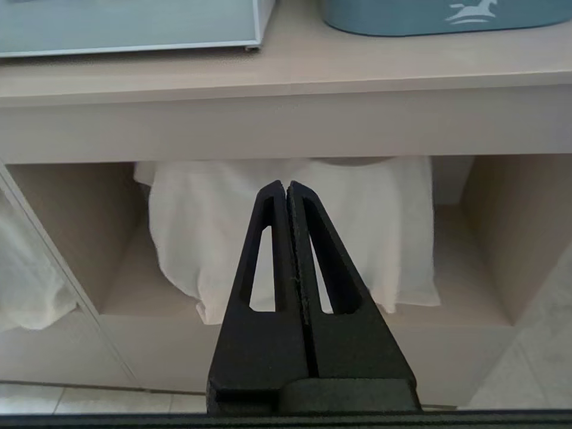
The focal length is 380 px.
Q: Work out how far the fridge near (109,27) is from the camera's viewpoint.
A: approximately 18 inches
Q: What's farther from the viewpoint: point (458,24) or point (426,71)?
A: point (458,24)
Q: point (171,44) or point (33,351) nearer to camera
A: point (171,44)
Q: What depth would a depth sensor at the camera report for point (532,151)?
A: approximately 19 inches
